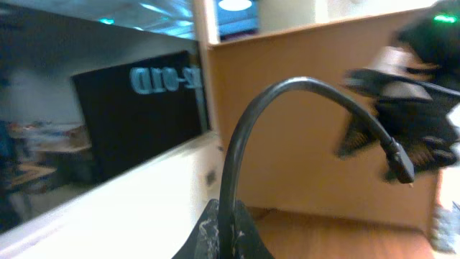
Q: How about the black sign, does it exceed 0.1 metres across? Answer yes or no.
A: yes
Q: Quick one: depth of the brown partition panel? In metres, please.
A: about 1.034 metres
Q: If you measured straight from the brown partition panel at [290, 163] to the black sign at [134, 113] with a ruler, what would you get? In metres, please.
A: about 0.673 metres
